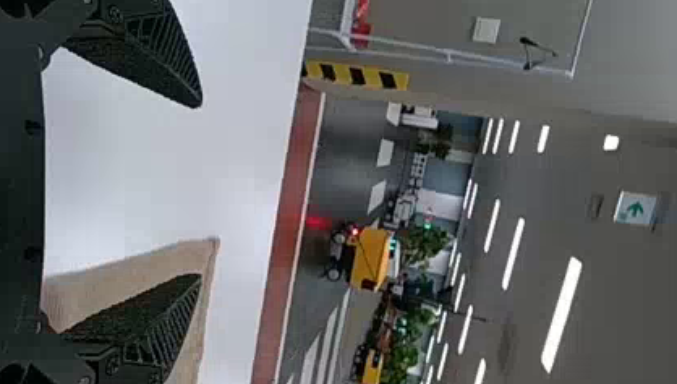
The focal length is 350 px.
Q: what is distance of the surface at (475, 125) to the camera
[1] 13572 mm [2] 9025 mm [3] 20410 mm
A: [1]
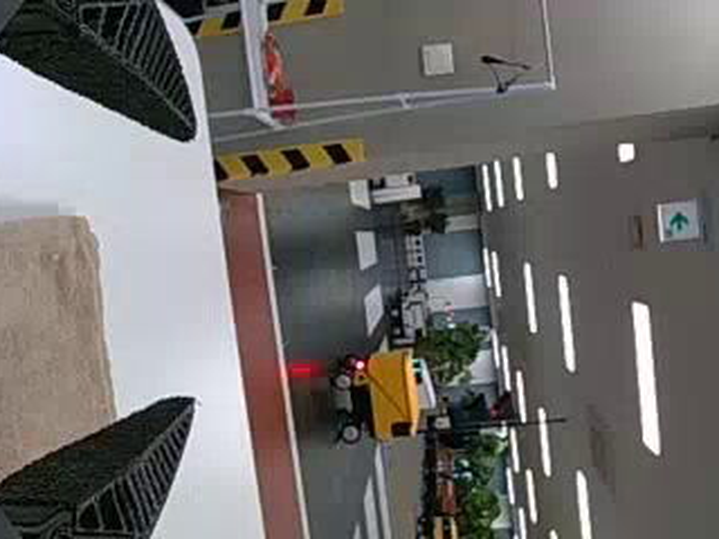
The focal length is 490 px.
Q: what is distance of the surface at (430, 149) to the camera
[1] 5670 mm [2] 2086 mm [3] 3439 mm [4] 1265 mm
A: [2]
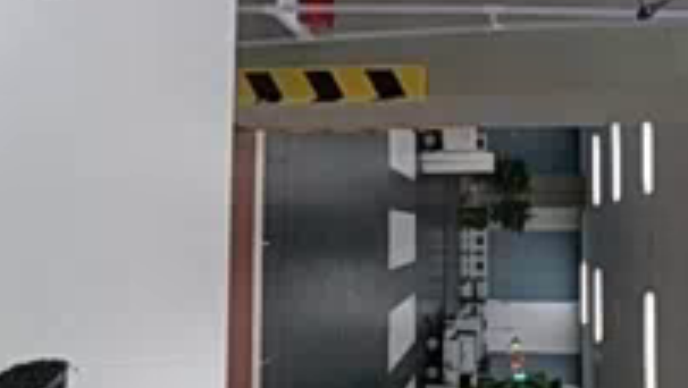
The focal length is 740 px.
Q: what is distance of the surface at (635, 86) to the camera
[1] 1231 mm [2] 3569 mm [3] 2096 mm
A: [3]
